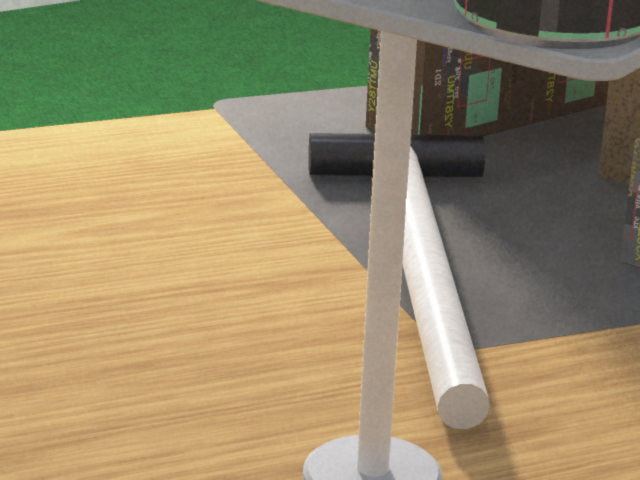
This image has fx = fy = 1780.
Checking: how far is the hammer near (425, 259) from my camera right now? Around 37.8 in.
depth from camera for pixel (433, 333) Around 34.9 in.
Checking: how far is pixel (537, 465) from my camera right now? Around 32.3 in.
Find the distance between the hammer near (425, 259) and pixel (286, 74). Around 102.0 in.
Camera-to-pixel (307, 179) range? Around 44.3 in.
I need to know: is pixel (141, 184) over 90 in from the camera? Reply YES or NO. NO.
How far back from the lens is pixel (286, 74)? Around 138.9 in.
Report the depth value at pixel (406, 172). Around 28.9 in.
